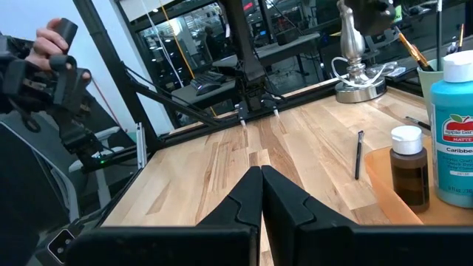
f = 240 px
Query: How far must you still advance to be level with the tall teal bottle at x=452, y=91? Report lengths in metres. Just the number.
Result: 0.122
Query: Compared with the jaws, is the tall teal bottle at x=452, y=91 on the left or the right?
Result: right
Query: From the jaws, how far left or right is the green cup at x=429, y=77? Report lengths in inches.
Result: right 10.8
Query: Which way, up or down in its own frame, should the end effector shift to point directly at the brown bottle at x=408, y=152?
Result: down
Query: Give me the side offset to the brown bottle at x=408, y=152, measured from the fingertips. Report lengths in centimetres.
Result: right 16.2
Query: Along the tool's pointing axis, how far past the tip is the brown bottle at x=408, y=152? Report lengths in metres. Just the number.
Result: 0.128
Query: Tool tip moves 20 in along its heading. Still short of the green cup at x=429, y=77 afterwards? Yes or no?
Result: no
